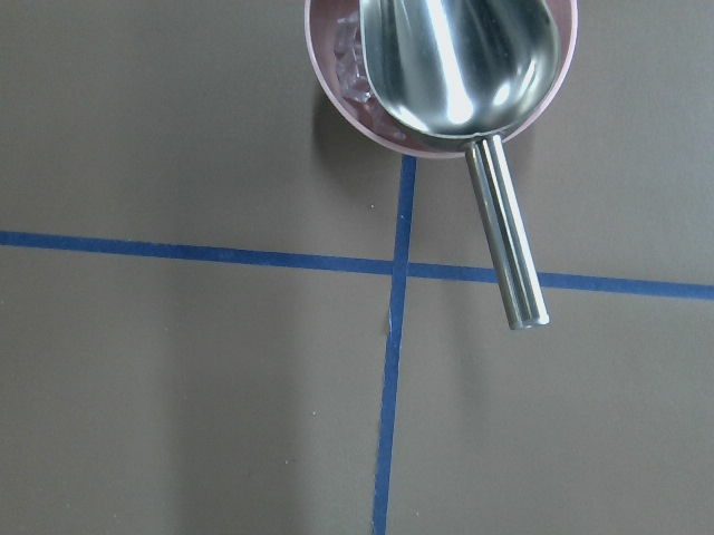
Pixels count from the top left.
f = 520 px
Determine whether the point at (409, 67) is positioned farther from the camera than the point at (73, 304). Reply YES or NO.
NO
Depth reading at the point at (104, 95)? Round it. Don't use digits.
thirty-five centimetres
Using depth, how far is the point at (409, 67) from the point at (299, 401)? Round it. Don't use digits.
twenty-three centimetres
Depth estimate for the point at (351, 433), please. Round it. Don't use digits.
thirty-six centimetres
Distance of the point at (299, 401) from camera < 50 centimetres? Reply YES or NO.
YES
